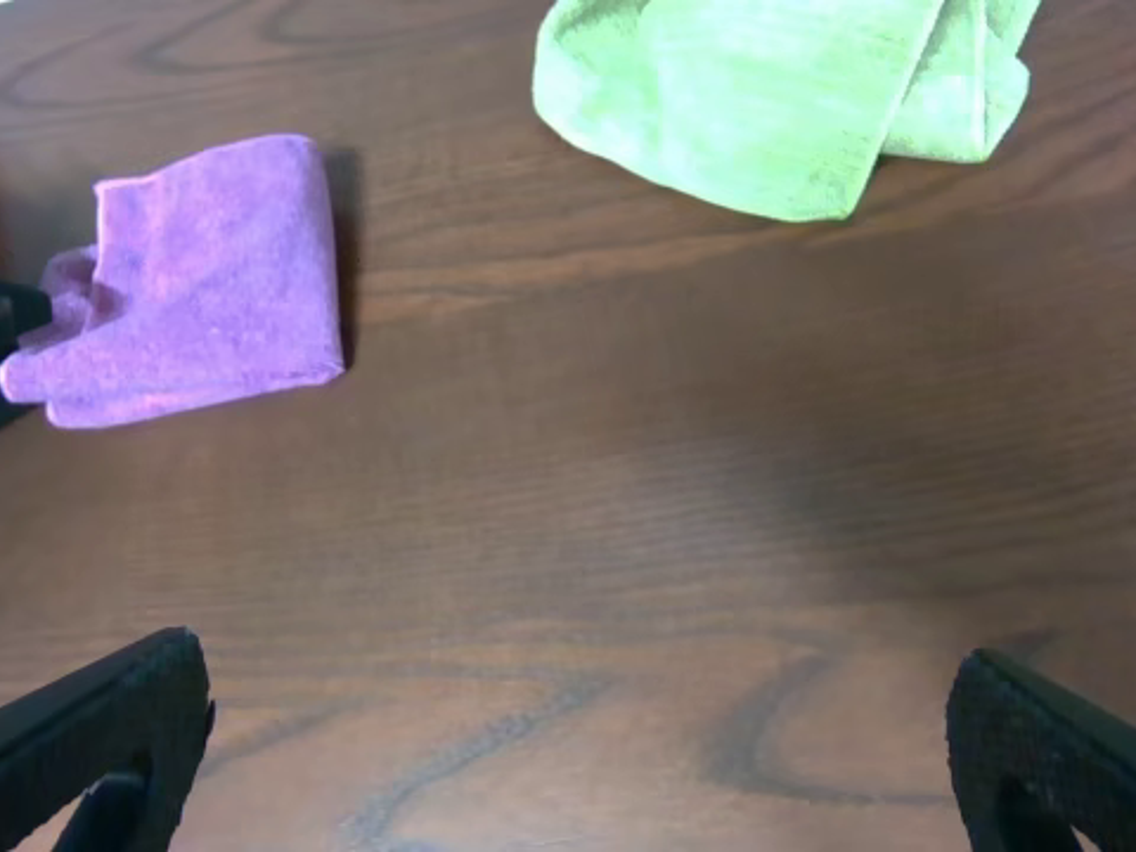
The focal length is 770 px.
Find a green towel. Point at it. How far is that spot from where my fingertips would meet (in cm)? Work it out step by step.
Where the fingertips would meet: at (573, 705), depth: about 9.5 cm
Green towel: at (749, 98), depth: about 36.0 cm
Forward = object depth - fingertip depth = 36.0 - 9.5 = 26.5 cm
Right of the fingertips: about 8.2 cm
Down from the fingertips: about -18.8 cm
Straight-line distance = sqrt(forward^2 + right^2 + down^2) = sqrt(26.5^2 + 8.2^2 + (-18.8)^2) = 33.5 cm
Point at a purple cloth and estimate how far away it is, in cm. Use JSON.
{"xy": [195, 323], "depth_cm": 36.1}
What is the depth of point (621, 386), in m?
0.340
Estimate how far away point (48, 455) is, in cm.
38.8
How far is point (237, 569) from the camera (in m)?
0.341
